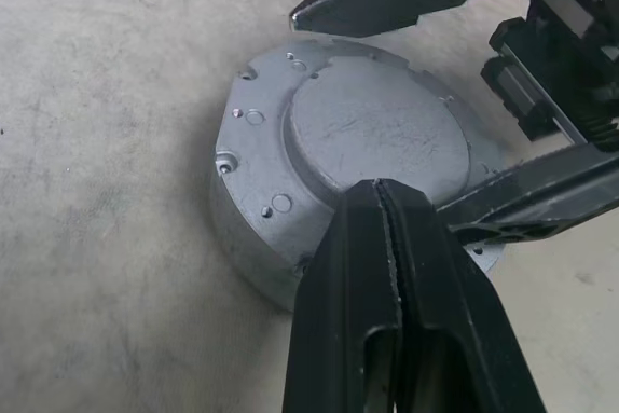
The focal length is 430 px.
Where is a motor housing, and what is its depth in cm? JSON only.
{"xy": [244, 242], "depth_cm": 10.1}
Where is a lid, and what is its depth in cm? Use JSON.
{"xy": [372, 128], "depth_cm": 11.5}
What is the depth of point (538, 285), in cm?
14.9
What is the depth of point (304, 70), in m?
0.128
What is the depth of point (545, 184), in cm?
9.7
